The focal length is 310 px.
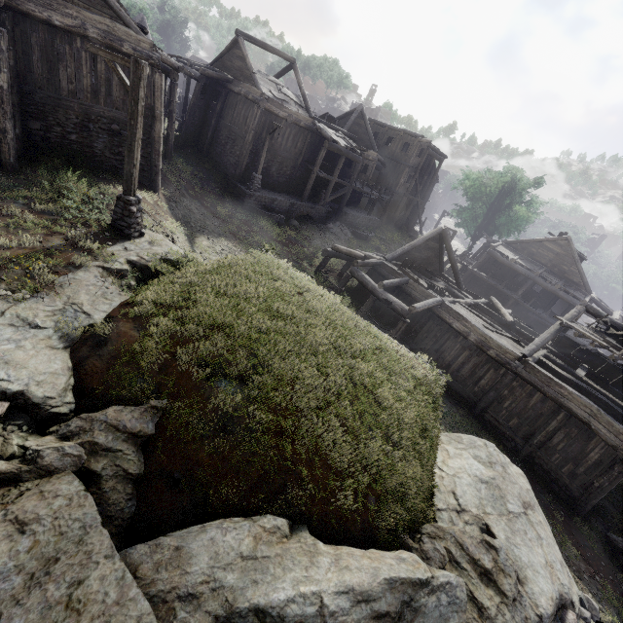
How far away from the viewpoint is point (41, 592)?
353cm

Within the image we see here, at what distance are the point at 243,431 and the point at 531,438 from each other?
45.7 ft

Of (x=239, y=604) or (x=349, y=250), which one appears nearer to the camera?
(x=239, y=604)

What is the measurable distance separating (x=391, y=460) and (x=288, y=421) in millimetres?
2459

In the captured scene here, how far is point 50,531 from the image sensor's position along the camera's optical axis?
3979 millimetres

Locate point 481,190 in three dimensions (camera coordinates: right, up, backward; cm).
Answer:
(2142, 1528, -3928)

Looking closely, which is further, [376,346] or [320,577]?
[376,346]

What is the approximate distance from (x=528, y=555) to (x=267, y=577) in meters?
8.20

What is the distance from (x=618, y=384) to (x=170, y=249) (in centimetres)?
2486

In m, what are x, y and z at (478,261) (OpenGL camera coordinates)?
(16.30, 4.89, -30.41)

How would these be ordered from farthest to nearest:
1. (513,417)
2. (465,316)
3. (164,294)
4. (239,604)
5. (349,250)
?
(349,250), (465,316), (513,417), (164,294), (239,604)

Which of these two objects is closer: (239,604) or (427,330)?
(239,604)

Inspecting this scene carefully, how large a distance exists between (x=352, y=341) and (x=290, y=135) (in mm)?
21212

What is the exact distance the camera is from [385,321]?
748 inches

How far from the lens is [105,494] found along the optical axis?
5035 millimetres

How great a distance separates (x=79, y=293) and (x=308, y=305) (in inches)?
227

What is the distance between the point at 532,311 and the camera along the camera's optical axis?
28.0m

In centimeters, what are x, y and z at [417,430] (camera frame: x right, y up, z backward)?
(261, -295, -770)

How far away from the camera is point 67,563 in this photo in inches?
150

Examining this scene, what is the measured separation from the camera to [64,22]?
10.9 m

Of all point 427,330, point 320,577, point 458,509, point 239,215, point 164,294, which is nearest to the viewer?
point 320,577

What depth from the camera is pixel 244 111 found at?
22.3 m

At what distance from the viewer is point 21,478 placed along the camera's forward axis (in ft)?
14.4
